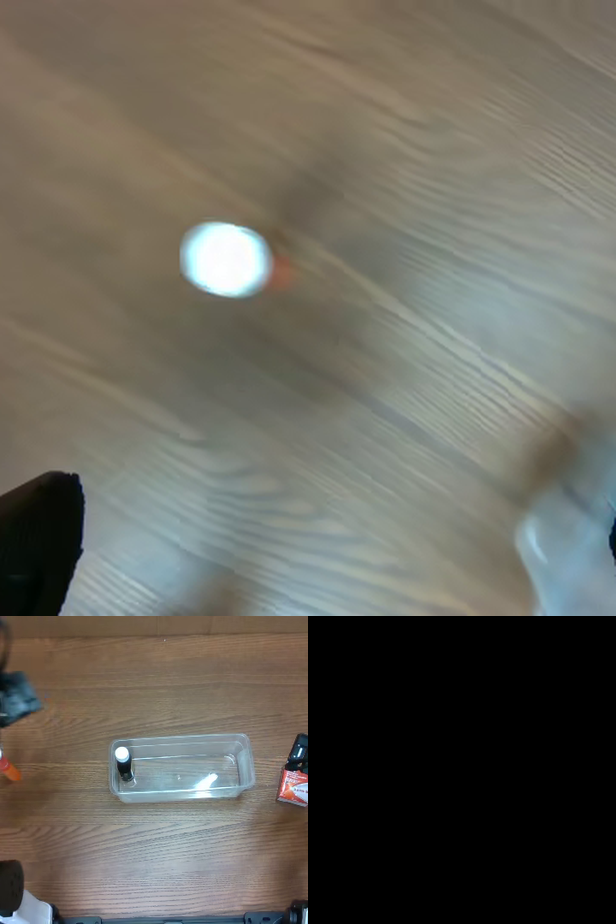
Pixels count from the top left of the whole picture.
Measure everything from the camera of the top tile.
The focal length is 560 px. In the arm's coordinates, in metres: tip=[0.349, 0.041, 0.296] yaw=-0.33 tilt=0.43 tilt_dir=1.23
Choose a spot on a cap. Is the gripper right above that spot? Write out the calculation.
Cap: at (224, 258)
Spot straight below the gripper: (343, 345)
Error right in the image: about -0.056 m
Error up in the image: about 0.052 m
Image right, in the arm's axes = (cos(yaw), sin(yaw)) = (cos(-0.33), sin(-0.33)) = (0.946, -0.324)
Image up, in the arm's axes = (-sin(yaw), cos(yaw)) = (0.324, 0.946)
Move = error right * image right + error up * image up = -0.056 * (0.946, -0.324) + 0.052 * (0.324, 0.946) = (-0.036, 0.067) m
New position = tip + move = (0.349, 0.041) + (-0.036, 0.067) = (0.313, 0.108) m
Distance to move = sqrt((-0.036)^2 + 0.067^2) = 0.076 m
Lined up (within 0.02 m)? 0.076 >= 0.02, so no
